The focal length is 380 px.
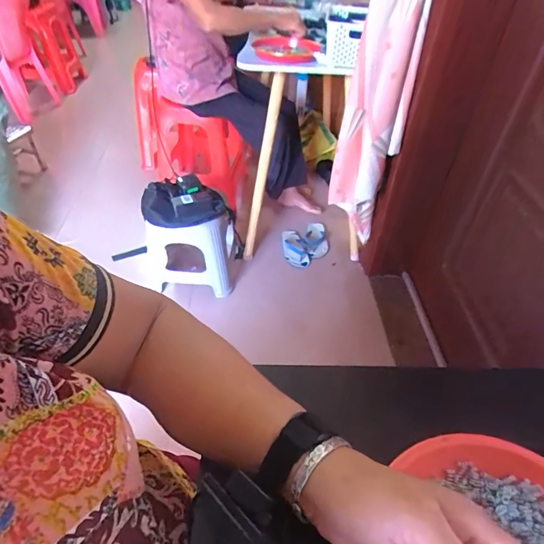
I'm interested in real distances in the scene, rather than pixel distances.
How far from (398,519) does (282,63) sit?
1.258 meters

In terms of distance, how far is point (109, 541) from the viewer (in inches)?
8.00

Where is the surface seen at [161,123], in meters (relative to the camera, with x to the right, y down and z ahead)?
(-0.473, -0.641, 1.703)

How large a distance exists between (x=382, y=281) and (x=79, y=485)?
4.950ft

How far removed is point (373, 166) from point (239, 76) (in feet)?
2.502

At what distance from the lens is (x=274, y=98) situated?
1440 millimetres

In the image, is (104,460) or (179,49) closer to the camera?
(104,460)

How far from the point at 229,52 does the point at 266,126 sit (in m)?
0.304

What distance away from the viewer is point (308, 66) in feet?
3.894

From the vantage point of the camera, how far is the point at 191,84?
4.898ft

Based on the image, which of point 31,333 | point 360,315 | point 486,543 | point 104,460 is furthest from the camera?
point 360,315

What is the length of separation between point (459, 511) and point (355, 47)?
1257mm

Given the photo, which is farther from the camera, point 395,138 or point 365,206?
point 365,206

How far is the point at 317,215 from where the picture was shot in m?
1.925

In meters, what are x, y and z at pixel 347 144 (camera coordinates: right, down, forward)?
(0.252, -0.420, 1.284)

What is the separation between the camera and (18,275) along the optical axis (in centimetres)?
23.4

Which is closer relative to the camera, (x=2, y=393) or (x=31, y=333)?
(x=2, y=393)

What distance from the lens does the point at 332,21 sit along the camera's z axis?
1.215 meters

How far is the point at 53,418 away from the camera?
0.209 metres

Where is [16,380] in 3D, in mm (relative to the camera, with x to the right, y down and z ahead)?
(-128, 55, 195)

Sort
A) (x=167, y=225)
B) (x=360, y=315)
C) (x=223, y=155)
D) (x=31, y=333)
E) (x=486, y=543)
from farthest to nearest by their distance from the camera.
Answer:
(x=223, y=155) > (x=360, y=315) > (x=167, y=225) > (x=31, y=333) > (x=486, y=543)

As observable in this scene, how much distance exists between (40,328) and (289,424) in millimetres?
171

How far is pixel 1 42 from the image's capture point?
224.5cm
